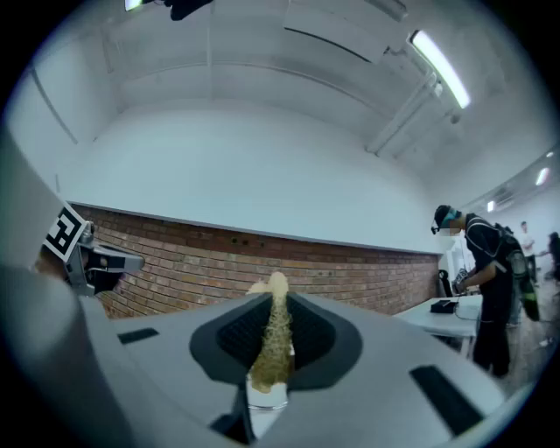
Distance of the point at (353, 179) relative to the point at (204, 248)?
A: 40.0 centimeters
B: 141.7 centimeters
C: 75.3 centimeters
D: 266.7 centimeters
B: 141.7 centimeters
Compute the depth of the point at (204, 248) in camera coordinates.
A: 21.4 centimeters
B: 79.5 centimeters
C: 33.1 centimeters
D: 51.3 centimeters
B: 79.5 centimeters
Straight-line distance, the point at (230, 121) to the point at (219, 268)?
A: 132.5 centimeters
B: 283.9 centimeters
A: 132.5 centimeters
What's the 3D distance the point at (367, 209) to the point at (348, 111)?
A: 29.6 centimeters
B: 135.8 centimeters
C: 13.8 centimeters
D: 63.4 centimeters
B: 135.8 centimeters
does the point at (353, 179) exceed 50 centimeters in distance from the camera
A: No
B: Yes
B: Yes
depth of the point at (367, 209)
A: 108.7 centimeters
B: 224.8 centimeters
A: 108.7 centimeters
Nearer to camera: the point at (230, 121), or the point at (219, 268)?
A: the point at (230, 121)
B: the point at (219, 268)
B: the point at (219, 268)
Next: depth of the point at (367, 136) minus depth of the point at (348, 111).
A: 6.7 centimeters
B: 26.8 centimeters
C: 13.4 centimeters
B: 26.8 centimeters
